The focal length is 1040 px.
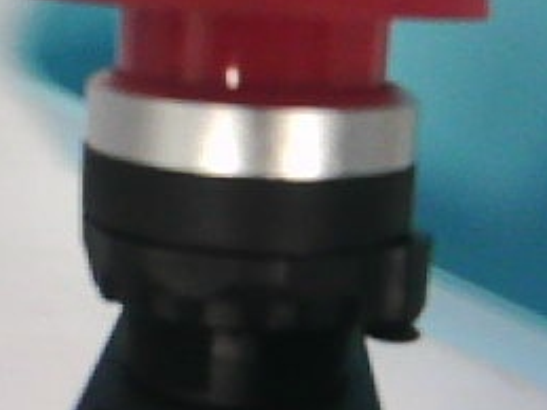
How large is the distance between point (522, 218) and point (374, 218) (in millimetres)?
270

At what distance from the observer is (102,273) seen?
0.303ft

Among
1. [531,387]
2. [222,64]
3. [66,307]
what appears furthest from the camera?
[531,387]

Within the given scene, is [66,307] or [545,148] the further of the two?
[545,148]

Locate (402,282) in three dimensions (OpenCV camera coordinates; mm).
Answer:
(12, 7, 94)

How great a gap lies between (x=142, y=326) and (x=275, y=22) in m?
0.030

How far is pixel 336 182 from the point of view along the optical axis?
8.7 centimetres

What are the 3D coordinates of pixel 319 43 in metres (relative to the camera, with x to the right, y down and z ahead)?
(0.004, -0.013, 0.087)

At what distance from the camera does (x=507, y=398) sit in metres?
0.345

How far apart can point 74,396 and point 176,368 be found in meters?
0.237

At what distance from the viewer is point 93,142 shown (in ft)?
0.302

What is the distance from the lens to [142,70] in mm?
90

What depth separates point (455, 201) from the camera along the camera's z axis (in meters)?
0.347

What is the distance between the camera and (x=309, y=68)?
88 millimetres

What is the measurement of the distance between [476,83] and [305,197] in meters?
0.281

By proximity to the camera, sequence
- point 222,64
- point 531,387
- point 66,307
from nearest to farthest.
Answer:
point 222,64 < point 66,307 < point 531,387

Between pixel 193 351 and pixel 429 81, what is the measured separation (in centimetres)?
27.4

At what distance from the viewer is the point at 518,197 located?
35.1 centimetres

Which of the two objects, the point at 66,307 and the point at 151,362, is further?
the point at 66,307

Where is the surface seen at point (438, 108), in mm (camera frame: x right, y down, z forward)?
(55, -32, 352)

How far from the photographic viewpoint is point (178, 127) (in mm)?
85
